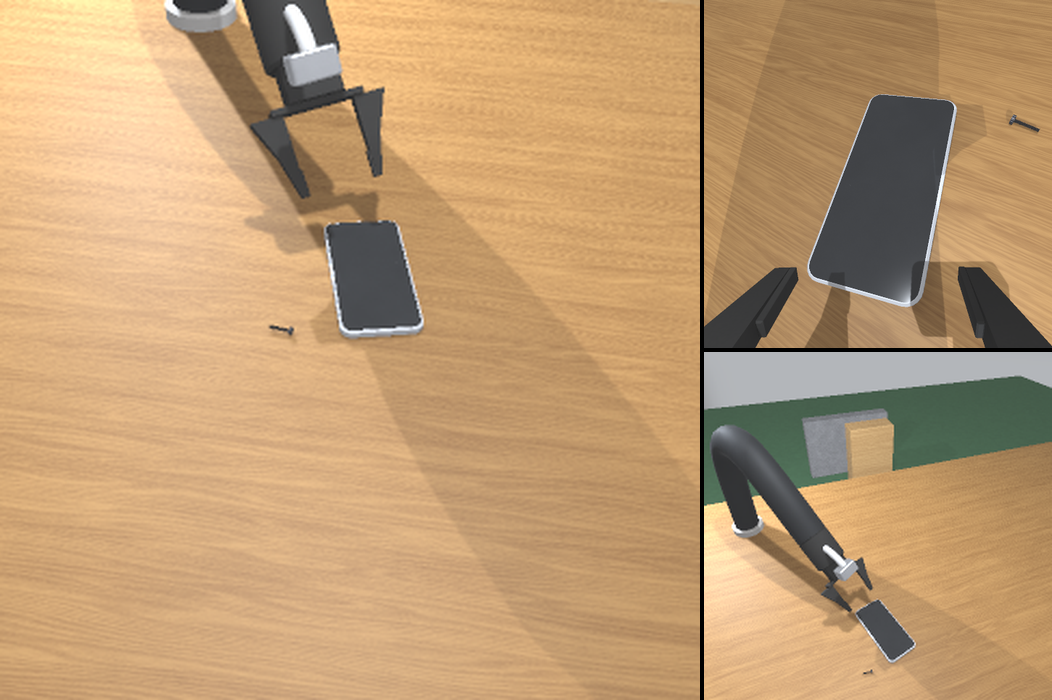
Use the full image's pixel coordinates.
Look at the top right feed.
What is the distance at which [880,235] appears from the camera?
14.9 cm

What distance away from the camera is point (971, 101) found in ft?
0.63

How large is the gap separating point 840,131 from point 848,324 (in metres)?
0.14

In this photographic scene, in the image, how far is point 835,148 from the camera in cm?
19.7

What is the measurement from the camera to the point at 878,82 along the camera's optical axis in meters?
0.22

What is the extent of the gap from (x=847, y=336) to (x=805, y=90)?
19.9 cm

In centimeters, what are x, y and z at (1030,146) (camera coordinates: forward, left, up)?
(16.3, -10.7, 1.9)

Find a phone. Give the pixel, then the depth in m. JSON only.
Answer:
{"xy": [887, 201], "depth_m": 0.158}

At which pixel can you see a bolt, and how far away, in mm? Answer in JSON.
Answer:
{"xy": [1022, 123], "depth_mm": 168}

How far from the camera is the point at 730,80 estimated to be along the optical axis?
26.4 cm

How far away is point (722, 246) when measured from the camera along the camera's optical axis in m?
0.18

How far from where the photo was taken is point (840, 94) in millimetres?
223

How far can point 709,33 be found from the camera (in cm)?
31.5

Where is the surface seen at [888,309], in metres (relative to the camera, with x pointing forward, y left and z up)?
(0.138, -0.006, -0.076)

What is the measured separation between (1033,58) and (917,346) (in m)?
0.23
